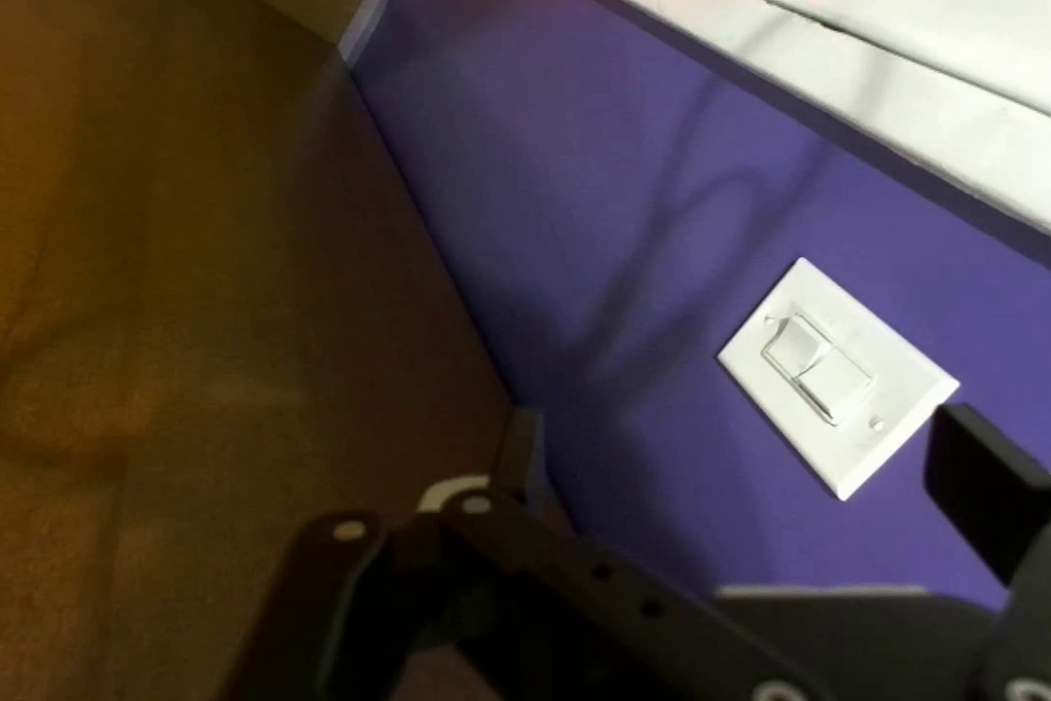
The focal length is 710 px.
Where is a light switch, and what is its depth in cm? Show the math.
Position in the image: (817, 368)
Edges: (794, 387), (835, 345)
Size in the image = sqrt((835 - 794)^2 + (387 - 345)^2) = 59 px
True size: about 3.1 cm
Distance = focal length * true size / size in the image = 710 * 3.1 / 59 = 37.3 cm
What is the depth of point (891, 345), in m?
0.36
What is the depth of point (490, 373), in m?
0.62
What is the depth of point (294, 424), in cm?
39.1
